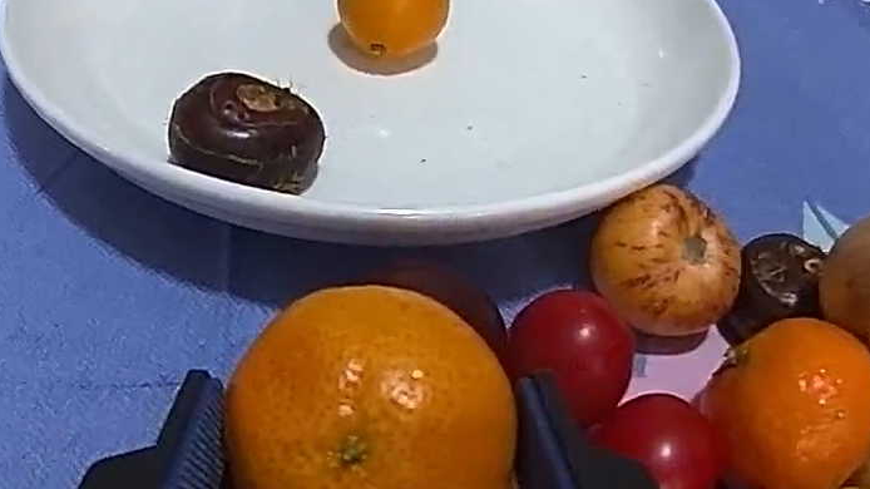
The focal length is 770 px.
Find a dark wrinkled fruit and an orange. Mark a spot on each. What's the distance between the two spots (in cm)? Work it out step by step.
Dark wrinkled fruit: at (248, 131), depth ~ 19.1 cm
Orange: at (366, 408), depth ~ 10.4 cm
Offset in the image plane ~ 5.5 cm
Depth offset = 19.1 - 10.4 = 8.7 cm
Distance = sqrt(offset in the image plane**2 + depth offset**2) = sqrt(5.5**2 + 8.7**2) = 10.3 cm
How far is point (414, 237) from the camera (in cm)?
17.6
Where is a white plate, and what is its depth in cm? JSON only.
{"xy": [582, 68], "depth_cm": 27.2}
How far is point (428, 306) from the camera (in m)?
0.119
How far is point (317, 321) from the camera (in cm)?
11.5
